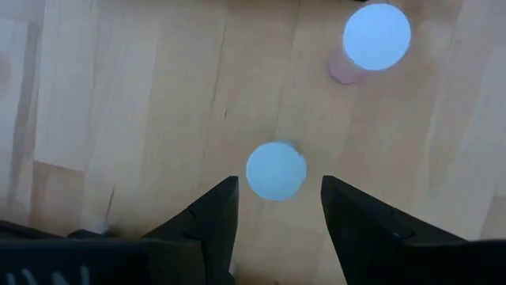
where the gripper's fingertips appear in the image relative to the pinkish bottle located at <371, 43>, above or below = below
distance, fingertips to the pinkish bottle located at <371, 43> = 70 mm
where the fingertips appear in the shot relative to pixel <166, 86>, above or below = below
